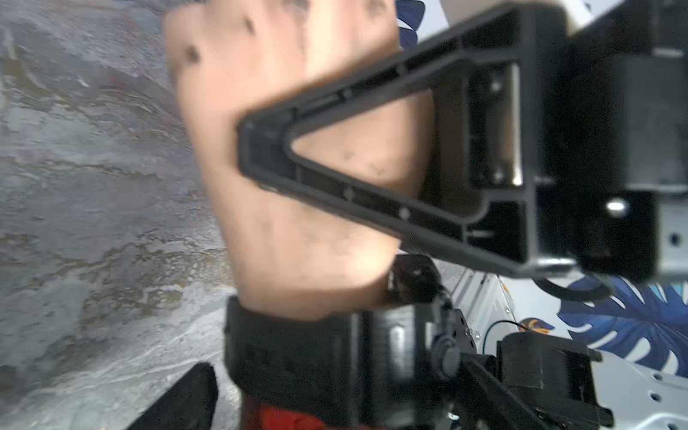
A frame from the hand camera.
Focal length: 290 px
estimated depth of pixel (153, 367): 6.5 inches
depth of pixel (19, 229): 5.5 inches
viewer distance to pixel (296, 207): 3.1 inches
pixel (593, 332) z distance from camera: 19.4 inches
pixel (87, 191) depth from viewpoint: 6.4 inches
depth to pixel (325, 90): 2.8 inches
